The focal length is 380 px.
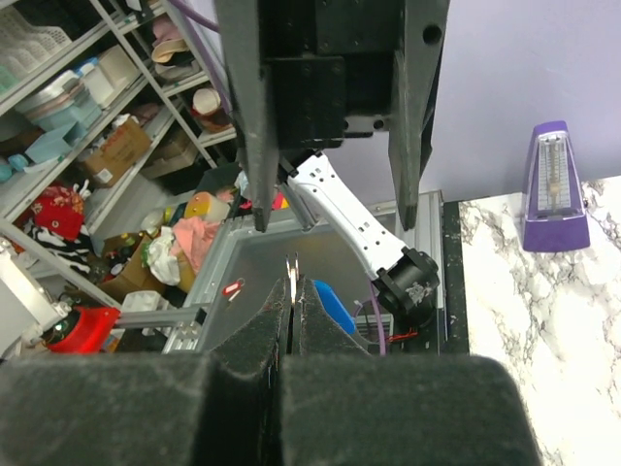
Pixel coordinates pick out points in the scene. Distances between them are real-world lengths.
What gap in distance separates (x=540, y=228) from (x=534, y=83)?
0.761 ft

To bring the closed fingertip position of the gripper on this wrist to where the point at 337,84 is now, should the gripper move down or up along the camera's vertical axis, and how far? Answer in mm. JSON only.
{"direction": "up", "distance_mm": 96}

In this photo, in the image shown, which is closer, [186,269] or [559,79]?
[559,79]

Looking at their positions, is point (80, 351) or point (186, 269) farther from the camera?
point (186, 269)

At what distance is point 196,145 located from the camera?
2.59 meters

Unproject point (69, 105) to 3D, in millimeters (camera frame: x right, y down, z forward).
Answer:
(-1198, -638, 1851)

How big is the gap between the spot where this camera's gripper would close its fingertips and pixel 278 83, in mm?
104

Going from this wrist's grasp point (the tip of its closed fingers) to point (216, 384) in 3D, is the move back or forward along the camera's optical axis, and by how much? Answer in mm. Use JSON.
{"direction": "back", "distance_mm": 108}

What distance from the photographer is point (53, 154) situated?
1.83 meters

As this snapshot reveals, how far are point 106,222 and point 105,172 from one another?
1.599 feet

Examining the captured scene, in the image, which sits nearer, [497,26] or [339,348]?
[339,348]

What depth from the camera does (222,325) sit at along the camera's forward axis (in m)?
0.80

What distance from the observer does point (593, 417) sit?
0.45 meters

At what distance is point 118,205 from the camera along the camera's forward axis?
251.7 centimetres

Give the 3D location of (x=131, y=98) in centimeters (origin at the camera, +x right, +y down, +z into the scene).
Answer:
(-107.9, -81.1, 224.4)

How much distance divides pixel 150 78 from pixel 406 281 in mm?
2313

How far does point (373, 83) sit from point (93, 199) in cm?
217.2

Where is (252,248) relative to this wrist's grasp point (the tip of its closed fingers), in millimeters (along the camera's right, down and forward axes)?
(-142, 12, 791)

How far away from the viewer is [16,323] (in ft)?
2.70

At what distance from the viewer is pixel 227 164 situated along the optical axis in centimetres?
263.1

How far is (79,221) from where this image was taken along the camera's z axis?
1762 millimetres

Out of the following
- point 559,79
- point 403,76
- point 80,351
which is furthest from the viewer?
point 80,351

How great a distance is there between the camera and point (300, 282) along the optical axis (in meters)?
0.14

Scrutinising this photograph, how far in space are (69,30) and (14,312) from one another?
2015 mm

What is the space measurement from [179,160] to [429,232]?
7.516 feet

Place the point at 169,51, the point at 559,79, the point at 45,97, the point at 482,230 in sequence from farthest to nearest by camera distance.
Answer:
the point at 169,51 > the point at 45,97 > the point at 482,230 > the point at 559,79

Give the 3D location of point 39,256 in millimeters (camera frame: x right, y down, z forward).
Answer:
(-1225, 97, 1685)
